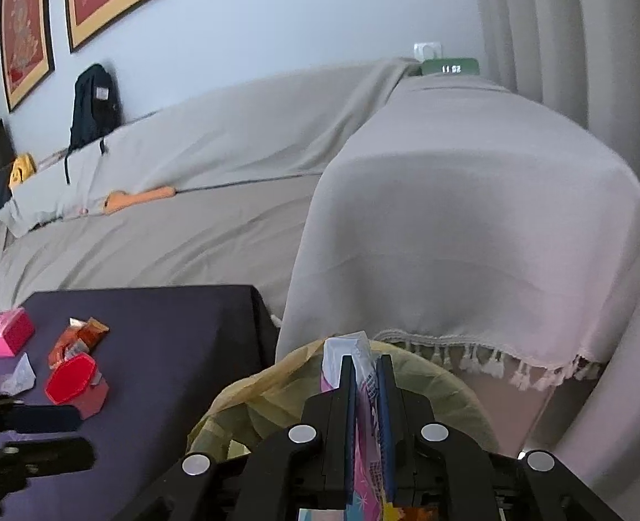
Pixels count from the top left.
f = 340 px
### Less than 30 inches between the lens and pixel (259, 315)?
yes

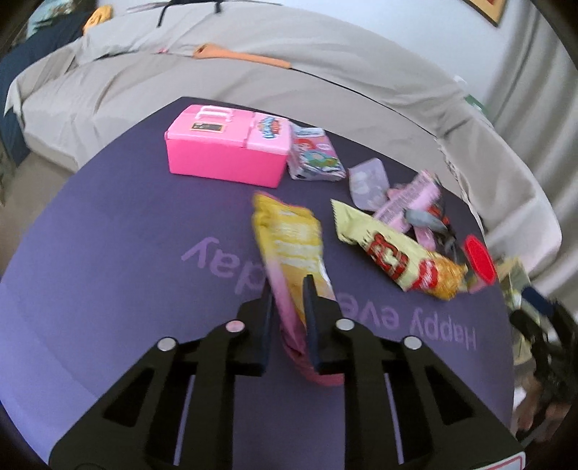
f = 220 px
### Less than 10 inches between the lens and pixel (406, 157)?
no

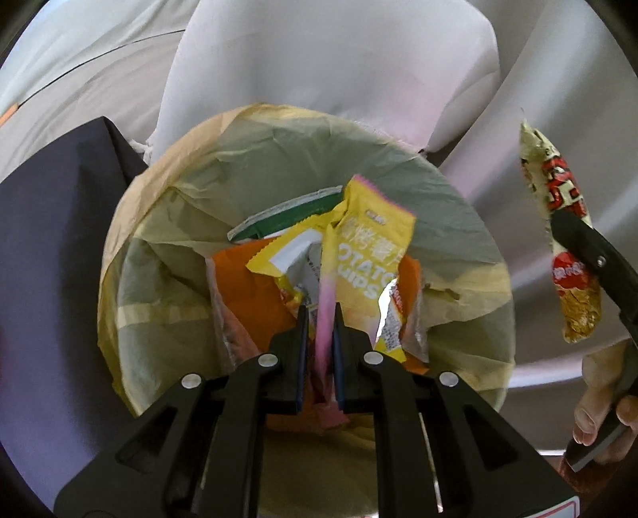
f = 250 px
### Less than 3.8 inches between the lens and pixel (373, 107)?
no

